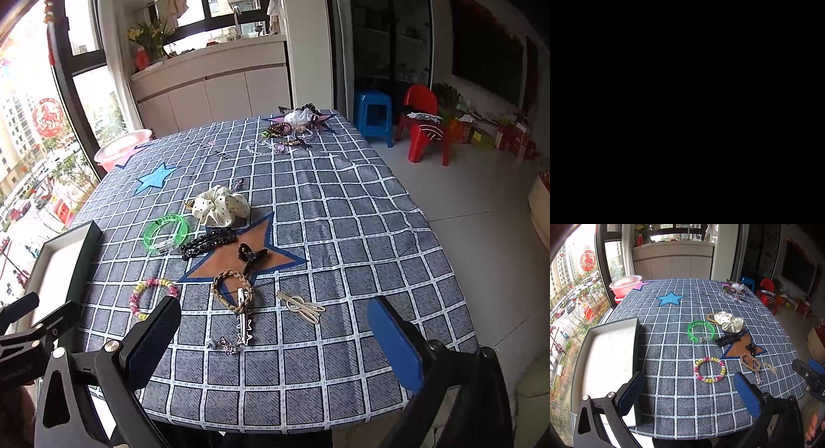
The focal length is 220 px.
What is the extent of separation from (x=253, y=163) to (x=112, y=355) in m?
0.422

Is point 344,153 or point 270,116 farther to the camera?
point 270,116

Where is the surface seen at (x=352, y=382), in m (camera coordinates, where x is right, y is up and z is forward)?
(0.075, -0.148, 0.161)

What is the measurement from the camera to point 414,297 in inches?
8.33

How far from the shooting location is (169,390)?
0.543ft

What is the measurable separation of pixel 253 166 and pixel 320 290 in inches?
11.24

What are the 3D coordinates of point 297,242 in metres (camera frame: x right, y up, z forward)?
(0.030, -0.025, 0.288)

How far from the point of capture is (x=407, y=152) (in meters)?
1.505

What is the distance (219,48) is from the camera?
1.090 metres

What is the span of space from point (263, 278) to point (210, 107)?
1.536 meters

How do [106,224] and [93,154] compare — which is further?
[93,154]

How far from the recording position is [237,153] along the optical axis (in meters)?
0.488

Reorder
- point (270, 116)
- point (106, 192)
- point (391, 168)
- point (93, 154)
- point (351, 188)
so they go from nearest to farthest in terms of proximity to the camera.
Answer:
point (351, 188) → point (106, 192) → point (270, 116) → point (93, 154) → point (391, 168)

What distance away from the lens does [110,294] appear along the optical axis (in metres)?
0.254

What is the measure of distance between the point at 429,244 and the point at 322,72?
137.4cm

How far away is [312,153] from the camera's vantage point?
438 millimetres

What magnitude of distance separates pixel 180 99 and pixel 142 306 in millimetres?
1562

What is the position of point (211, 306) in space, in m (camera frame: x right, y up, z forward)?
(-0.073, -0.094, 0.235)

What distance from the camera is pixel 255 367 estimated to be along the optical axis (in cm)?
18.5

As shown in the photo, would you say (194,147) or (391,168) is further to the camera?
(391,168)

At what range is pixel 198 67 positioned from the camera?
116.9cm

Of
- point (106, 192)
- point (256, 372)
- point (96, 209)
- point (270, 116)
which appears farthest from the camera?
point (270, 116)

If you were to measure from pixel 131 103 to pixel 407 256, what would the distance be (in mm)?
1790
